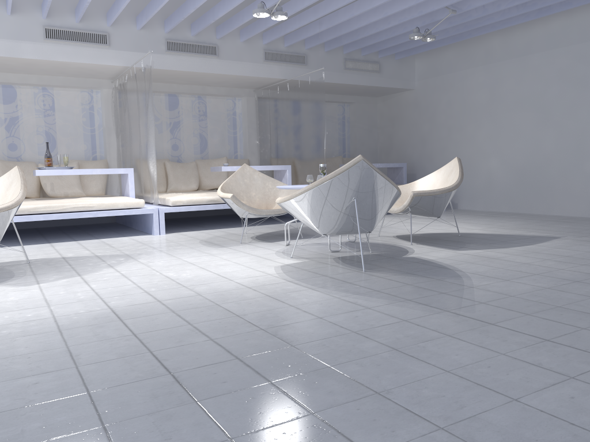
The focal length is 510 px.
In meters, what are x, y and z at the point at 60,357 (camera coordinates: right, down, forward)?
(-0.87, 0.50, 1.89)

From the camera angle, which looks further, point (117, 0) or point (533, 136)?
point (533, 136)

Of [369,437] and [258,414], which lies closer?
[369,437]

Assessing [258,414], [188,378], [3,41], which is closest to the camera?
[258,414]

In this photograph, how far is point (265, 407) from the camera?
1446 millimetres

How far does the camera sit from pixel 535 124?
6855 millimetres

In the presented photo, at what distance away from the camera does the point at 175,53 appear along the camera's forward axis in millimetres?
6581

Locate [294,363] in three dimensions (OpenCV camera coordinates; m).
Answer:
(0.00, 0.49, 1.77)

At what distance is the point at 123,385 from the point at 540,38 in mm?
6974

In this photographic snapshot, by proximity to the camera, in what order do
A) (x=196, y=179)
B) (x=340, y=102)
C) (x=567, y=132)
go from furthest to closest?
1. (x=340, y=102)
2. (x=196, y=179)
3. (x=567, y=132)

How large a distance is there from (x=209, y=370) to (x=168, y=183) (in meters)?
6.02

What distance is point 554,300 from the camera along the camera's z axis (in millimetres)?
2508

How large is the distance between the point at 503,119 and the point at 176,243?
5018 mm

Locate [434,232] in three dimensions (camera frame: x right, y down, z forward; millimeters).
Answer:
(1426, 121, 5213)

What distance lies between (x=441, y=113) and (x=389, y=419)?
24.8 ft

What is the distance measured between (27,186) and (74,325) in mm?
5015

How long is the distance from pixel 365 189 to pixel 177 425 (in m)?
2.31

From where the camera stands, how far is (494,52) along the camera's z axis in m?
7.32

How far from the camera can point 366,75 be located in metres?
8.17

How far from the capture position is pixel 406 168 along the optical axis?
8446 mm

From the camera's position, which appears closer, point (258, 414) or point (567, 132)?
point (258, 414)

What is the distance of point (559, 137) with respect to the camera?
6.58 metres

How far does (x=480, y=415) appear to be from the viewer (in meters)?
1.37
